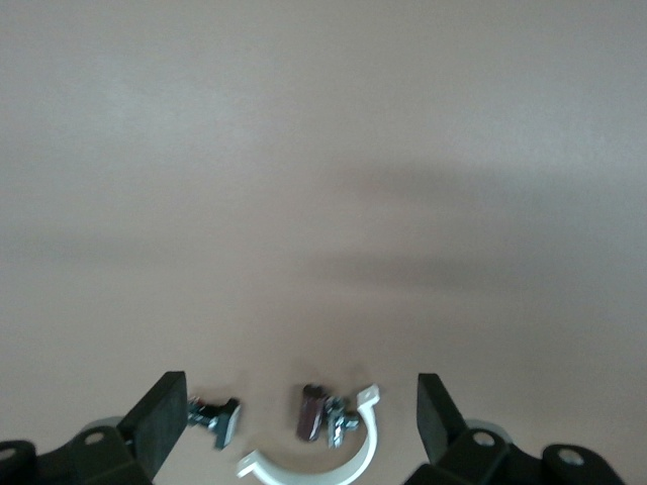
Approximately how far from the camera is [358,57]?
380 millimetres

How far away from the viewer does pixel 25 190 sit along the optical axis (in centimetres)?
40.1

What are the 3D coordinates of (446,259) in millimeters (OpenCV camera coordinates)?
(133, 14, 436)

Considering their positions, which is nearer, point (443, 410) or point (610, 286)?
point (443, 410)

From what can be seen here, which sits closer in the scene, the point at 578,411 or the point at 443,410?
the point at 443,410

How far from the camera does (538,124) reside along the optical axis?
0.40 meters

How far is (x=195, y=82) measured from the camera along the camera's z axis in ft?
1.25

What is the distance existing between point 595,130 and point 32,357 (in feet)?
2.20

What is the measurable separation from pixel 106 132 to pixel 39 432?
374mm

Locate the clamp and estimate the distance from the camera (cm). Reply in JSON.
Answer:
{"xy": [347, 468], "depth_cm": 49.1}

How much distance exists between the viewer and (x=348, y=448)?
494 mm

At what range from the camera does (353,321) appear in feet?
1.48

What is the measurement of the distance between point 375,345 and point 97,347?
32.2 cm

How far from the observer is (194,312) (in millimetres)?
442

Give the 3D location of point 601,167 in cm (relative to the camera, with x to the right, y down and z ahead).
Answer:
(29.4, -8.5, 41.5)

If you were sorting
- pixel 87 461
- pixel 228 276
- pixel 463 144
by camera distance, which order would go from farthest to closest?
pixel 228 276, pixel 463 144, pixel 87 461

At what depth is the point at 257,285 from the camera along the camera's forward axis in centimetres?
43.6

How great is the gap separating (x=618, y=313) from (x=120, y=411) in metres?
0.61
